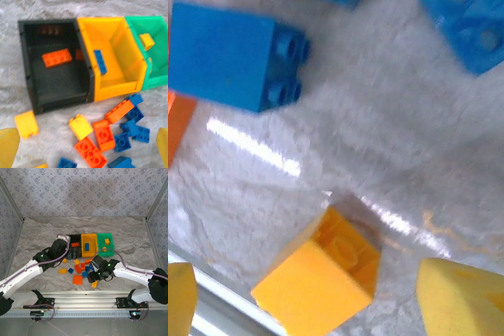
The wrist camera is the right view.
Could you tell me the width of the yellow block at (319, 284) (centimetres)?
3.2 centimetres
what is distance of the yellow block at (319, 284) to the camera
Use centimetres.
11.7 centimetres
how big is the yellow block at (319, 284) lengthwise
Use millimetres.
50 millimetres
